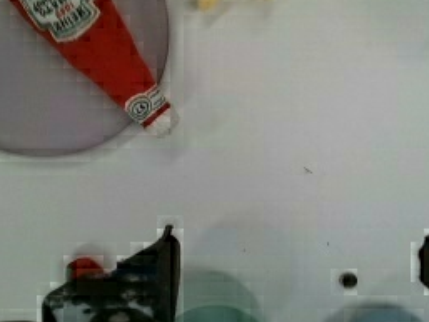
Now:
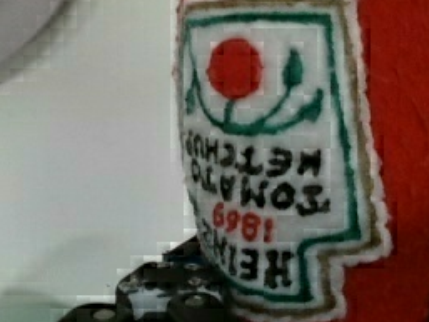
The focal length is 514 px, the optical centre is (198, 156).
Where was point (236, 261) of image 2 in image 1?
moved
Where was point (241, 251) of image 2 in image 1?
moved
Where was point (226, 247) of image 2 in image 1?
moved
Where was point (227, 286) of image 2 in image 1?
on the gripper
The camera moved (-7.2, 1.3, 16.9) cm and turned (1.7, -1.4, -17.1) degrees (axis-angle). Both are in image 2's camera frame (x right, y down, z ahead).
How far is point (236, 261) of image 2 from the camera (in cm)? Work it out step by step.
Match in image 1: it moved, so can't triangulate
Depth ≈ 11.0 cm
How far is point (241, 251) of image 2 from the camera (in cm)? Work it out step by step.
Match in image 1: it moved, so can't triangulate
Depth ≈ 10.9 cm
